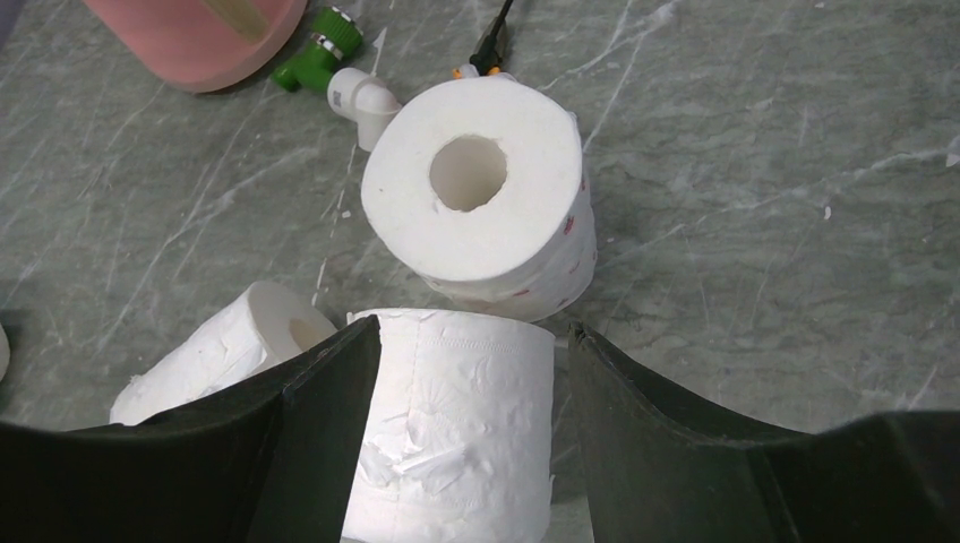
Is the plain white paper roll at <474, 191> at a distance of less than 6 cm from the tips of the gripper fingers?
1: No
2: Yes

1

